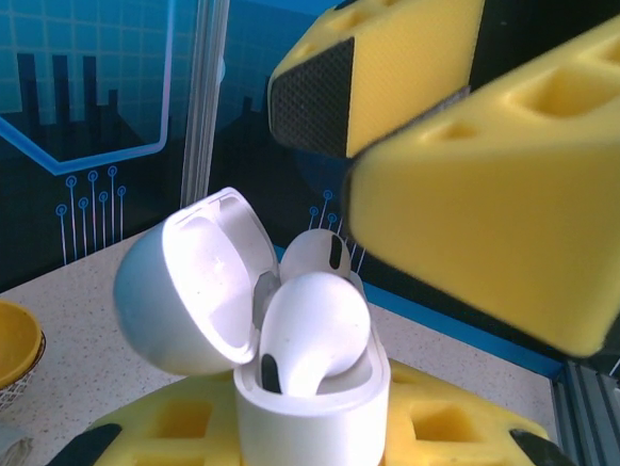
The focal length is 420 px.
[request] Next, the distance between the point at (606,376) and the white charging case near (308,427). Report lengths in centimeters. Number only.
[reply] 77.8
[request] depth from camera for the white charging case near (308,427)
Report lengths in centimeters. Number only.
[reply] 4.7
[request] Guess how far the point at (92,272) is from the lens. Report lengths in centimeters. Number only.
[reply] 61.4
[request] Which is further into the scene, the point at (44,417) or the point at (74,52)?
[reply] point at (74,52)
